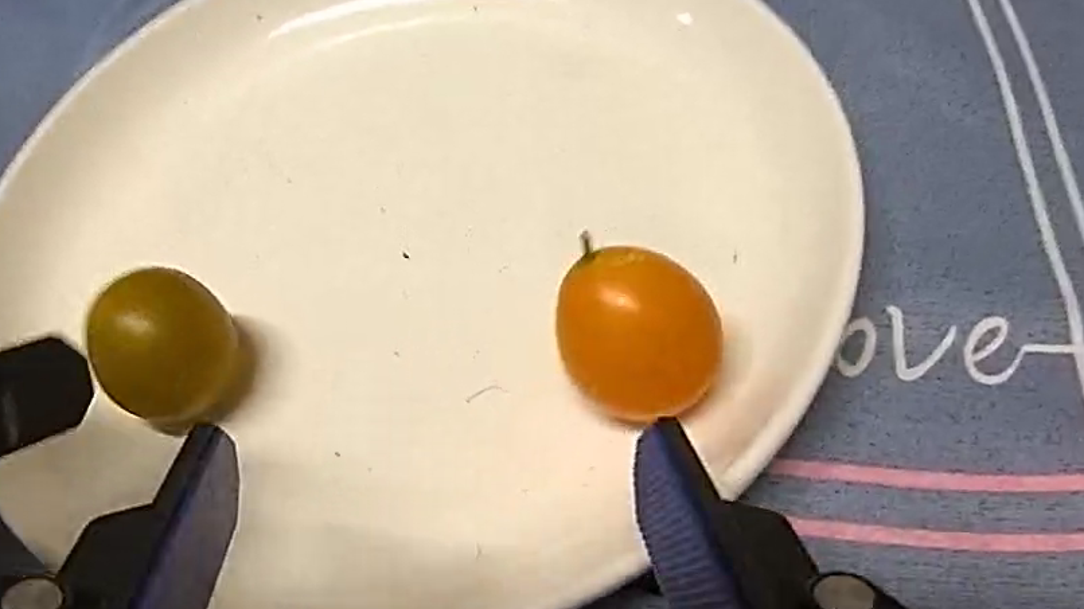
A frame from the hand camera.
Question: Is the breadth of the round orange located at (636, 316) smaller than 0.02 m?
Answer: no

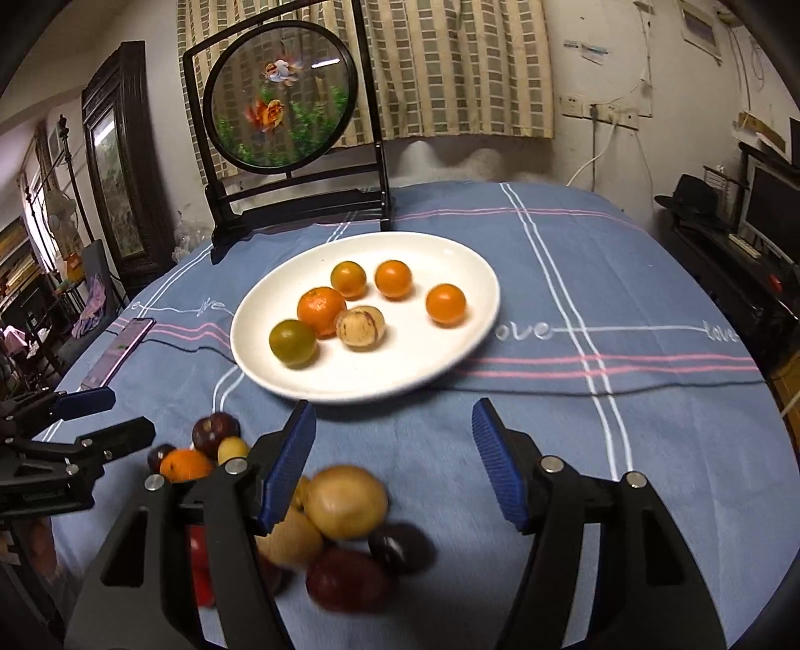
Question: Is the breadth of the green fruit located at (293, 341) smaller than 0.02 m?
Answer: no

